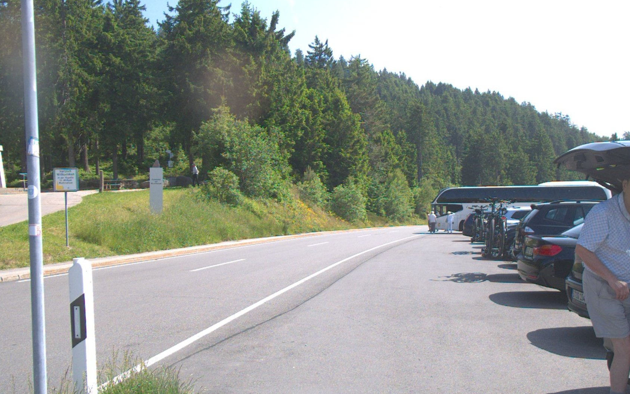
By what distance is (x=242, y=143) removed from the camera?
45400 mm

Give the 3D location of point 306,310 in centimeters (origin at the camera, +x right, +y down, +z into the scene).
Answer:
(-12, 158, 879)

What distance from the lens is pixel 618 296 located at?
4.13 m

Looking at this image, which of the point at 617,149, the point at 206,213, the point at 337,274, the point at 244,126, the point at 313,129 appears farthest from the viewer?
the point at 313,129

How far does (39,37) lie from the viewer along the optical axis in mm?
3290

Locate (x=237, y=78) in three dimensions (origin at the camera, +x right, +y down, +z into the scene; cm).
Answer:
(-698, -1017, 5478)

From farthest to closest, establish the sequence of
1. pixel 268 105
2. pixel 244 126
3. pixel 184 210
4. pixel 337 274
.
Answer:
1. pixel 268 105
2. pixel 244 126
3. pixel 184 210
4. pixel 337 274

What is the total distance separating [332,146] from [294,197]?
1831cm

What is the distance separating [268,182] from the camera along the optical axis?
48.3 metres

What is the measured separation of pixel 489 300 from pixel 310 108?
2736 inches

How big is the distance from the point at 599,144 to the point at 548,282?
5763 millimetres

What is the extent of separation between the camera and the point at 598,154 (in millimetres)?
4303

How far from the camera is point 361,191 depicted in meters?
68.6

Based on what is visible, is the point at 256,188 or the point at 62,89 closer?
the point at 256,188

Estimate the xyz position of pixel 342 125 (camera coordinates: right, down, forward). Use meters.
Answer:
(3.43, -8.48, 74.93)

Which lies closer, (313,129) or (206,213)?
(206,213)

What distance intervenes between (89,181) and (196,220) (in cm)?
3476

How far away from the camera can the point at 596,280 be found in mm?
4214

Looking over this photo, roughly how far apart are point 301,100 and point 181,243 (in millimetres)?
38792

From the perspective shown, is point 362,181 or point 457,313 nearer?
point 457,313

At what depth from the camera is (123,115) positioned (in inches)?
2386

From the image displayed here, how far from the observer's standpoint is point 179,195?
40052 mm

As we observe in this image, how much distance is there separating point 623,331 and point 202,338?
466cm
